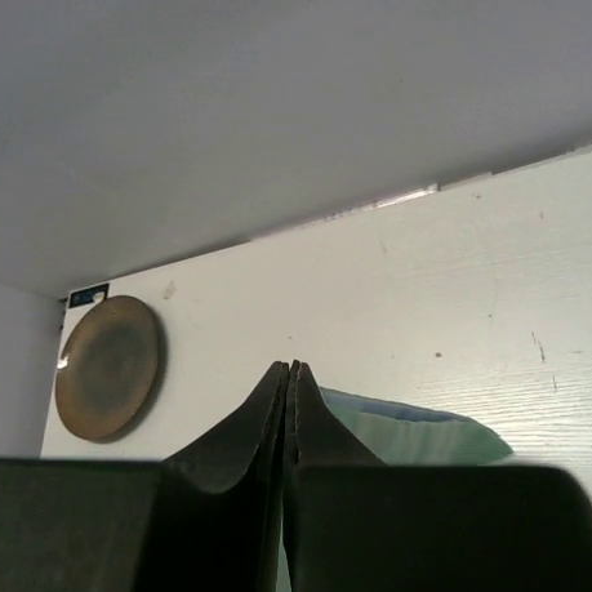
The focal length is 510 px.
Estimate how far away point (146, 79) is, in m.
0.507
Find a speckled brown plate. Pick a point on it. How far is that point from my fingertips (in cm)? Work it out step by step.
Where the fingertips would meet: pixel (291, 373), depth ≈ 14.9 cm
Speckled brown plate: pixel (107, 368), depth ≈ 85.2 cm
Ahead = object depth - fingertip depth = 85.2 - 14.9 = 70.3 cm
Right of the fingertips ≈ -34.0 cm
Down from the fingertips ≈ 7.0 cm
Straight-line distance = √(ahead² + right² + down²) = √(70.3² + (-34.0)² + 7.0²) = 78.4 cm
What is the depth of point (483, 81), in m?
0.515
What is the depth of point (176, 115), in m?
0.553
